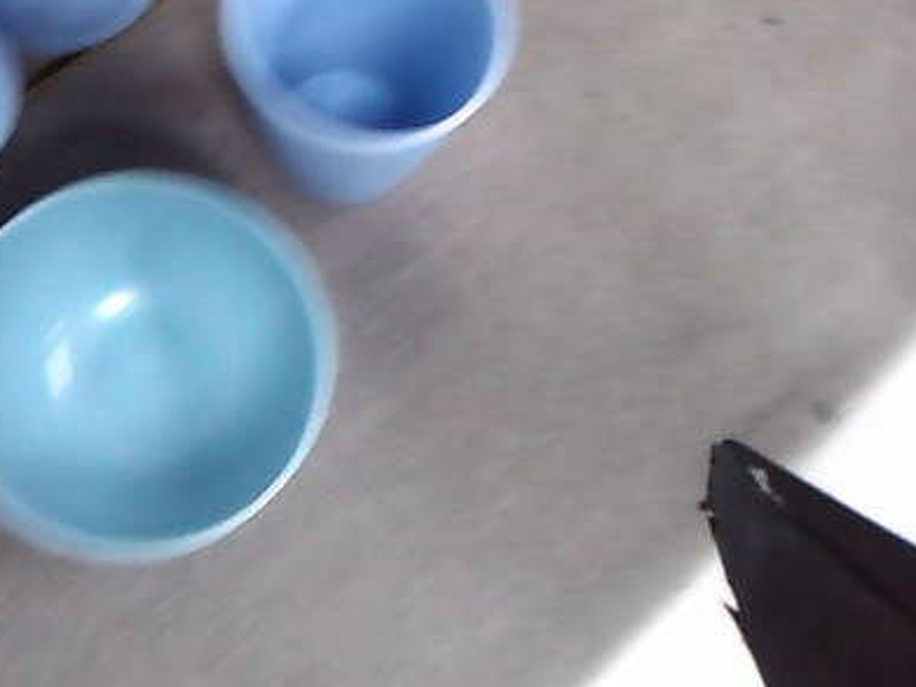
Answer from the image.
**The bowl at (137, 350) closer than 20 centimetres to the fingertips? True or false?**
false

